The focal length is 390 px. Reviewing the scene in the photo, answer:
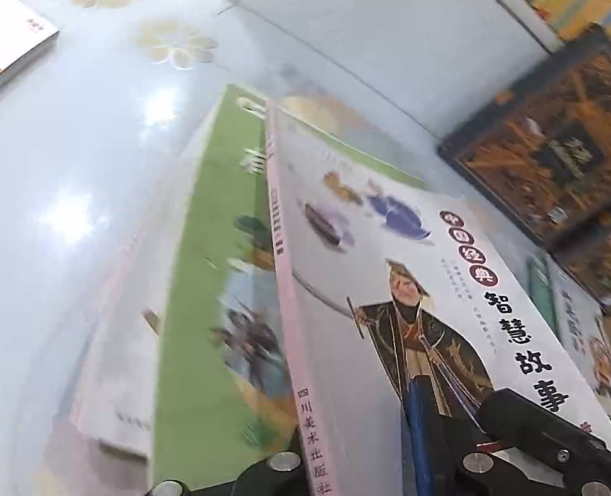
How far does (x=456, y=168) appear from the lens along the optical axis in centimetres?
40.2

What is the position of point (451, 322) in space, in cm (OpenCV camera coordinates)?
(6.7, 3.4, 16.8)

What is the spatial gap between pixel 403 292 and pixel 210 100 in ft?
0.68

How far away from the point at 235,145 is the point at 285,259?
88 millimetres

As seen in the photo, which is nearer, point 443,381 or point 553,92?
point 443,381

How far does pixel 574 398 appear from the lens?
0.435ft

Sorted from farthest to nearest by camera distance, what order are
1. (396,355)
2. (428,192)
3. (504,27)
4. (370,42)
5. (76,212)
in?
(370,42), (504,27), (428,192), (76,212), (396,355)

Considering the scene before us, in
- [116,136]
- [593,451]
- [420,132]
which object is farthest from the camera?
[420,132]

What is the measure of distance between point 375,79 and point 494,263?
267 mm

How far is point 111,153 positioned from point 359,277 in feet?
0.56

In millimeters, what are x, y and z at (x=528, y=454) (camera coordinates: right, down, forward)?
(79, 75, 109)

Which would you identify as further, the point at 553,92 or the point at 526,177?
the point at 526,177

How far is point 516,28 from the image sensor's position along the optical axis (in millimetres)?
294

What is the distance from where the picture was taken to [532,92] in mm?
312

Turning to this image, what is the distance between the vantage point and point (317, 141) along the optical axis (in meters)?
0.23

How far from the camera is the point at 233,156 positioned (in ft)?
0.62

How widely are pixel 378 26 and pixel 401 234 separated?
25.9cm

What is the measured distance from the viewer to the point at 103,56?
24.2 centimetres

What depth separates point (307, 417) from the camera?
0.09 meters

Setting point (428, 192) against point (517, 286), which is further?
point (428, 192)

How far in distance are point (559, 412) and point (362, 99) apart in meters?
0.34

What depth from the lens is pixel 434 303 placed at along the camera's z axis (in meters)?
0.17

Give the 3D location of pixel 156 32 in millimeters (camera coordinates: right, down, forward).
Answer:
(-138, -187, 281)
